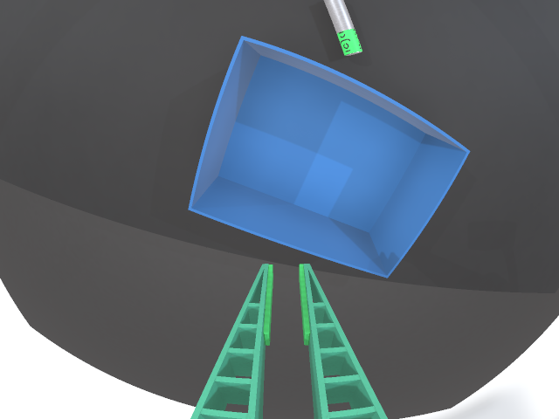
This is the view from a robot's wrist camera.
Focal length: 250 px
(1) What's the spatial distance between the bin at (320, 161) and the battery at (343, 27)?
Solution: My estimate is 11.0 cm.
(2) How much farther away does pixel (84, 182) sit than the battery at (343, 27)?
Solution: Around 8.9 cm, I think.
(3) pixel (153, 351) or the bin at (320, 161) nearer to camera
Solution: That's the bin at (320, 161).
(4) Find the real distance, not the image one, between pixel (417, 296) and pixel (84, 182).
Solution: ~184.7 cm
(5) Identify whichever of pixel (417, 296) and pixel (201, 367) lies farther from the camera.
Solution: The more distant is pixel (201, 367).
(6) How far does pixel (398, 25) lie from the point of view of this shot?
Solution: Maybe 14.6 cm.
